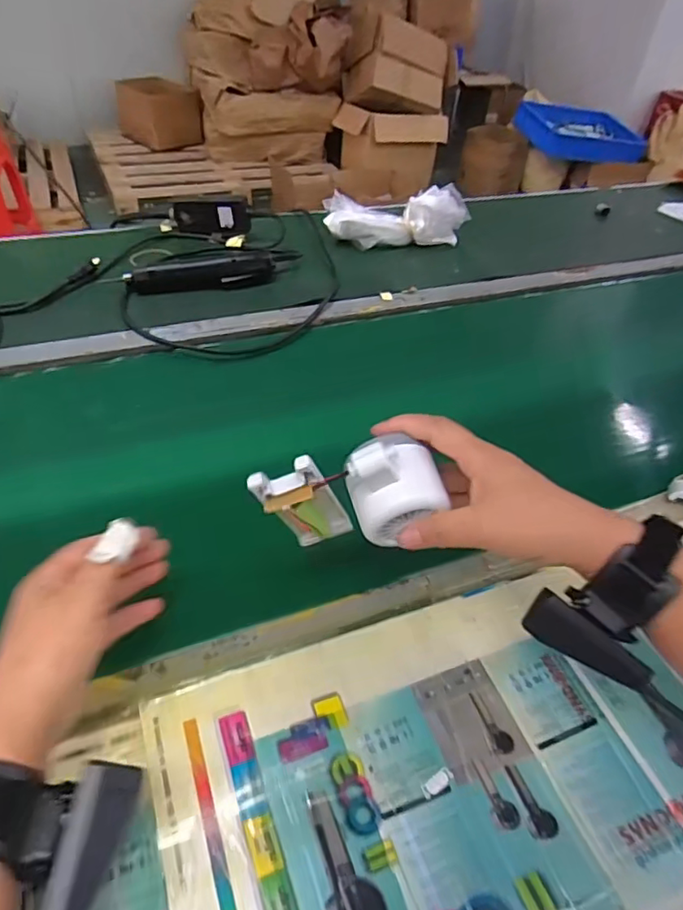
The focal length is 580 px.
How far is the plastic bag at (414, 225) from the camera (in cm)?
94.8
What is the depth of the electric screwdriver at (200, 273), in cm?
81.5
